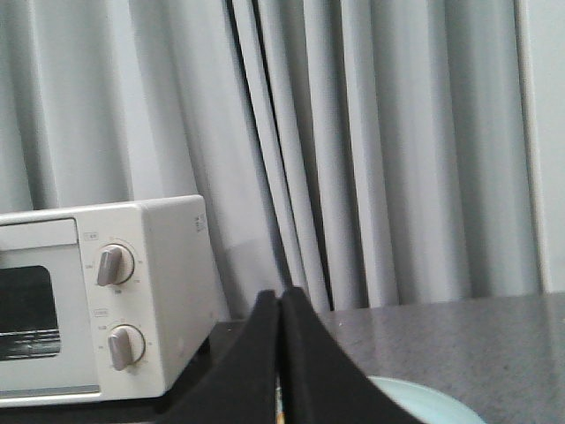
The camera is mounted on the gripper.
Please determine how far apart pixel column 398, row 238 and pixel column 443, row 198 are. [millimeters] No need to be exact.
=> 96 mm
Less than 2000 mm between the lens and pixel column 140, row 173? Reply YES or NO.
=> YES
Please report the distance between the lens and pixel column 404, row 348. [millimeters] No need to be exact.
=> 520 mm
